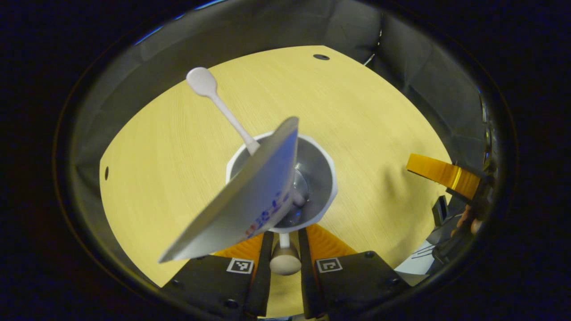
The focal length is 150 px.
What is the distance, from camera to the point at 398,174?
20.0cm

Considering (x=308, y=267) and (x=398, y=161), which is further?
(x=398, y=161)

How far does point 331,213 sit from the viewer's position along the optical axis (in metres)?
0.185

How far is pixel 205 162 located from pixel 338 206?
230 millimetres

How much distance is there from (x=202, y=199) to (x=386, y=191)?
306 mm

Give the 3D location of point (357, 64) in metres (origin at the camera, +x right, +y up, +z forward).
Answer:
(0.236, 0.361, 0.306)

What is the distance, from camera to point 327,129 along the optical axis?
0.234 m

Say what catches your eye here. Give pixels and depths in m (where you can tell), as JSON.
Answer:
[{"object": "toothbrush", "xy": [221, 107]}, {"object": "desk", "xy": [169, 147], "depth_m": 0.229}, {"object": "cup", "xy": [322, 176]}, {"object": "white bowl", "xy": [243, 196]}]

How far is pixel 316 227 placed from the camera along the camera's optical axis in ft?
0.363

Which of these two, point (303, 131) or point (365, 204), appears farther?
point (303, 131)

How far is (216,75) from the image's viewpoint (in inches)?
11.85

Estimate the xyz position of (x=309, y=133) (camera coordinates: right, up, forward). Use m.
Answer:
(0.040, 0.055, 0.231)

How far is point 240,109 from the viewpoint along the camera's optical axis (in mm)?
252

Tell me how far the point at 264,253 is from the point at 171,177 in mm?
247

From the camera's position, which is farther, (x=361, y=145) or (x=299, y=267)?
(x=361, y=145)

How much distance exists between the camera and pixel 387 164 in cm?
20.9

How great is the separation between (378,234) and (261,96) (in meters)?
0.371

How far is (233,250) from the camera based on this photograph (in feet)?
0.250
